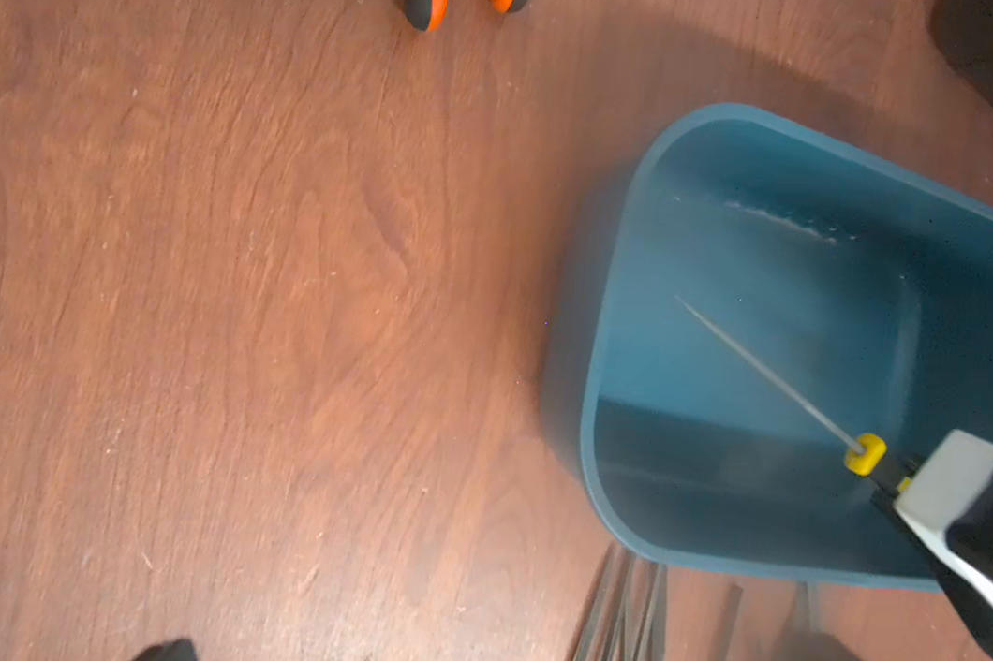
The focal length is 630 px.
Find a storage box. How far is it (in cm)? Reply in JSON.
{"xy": [806, 269], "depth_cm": 33.5}
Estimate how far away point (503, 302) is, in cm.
28.3
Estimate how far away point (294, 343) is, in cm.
25.3
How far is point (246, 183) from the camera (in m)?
0.24
